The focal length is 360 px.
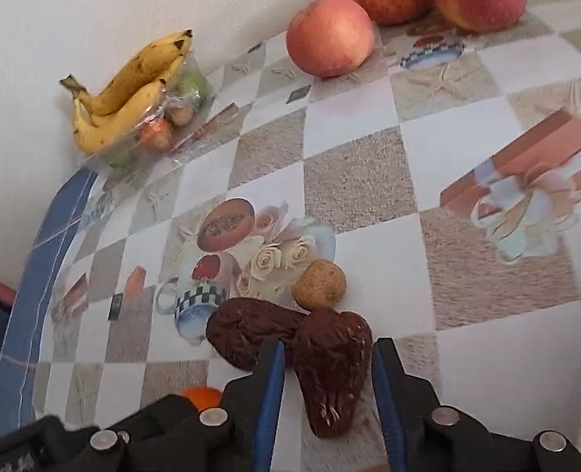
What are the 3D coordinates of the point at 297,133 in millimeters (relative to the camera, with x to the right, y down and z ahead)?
(4, -74, 255)

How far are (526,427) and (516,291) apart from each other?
0.187ft

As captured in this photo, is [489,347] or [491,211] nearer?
[489,347]

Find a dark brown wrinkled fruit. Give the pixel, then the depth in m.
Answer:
[333,373], 0.133 m

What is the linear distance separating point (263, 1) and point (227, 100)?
0.14 metres

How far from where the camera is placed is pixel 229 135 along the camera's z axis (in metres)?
0.31

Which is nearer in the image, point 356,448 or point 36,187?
point 356,448

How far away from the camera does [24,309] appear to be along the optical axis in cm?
47.3

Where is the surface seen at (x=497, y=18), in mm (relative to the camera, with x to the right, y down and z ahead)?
(141, -158, 191)

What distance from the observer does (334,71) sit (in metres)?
0.27

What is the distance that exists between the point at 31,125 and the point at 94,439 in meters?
0.68

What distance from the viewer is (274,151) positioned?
25.9cm

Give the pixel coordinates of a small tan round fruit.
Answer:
[319,286]

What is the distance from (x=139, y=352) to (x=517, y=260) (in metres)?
0.25

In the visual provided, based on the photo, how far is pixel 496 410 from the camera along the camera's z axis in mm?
111

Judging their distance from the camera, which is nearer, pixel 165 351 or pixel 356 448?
pixel 356 448

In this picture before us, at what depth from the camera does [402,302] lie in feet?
0.51

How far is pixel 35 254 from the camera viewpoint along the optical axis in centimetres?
56.5

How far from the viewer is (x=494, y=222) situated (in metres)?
0.15
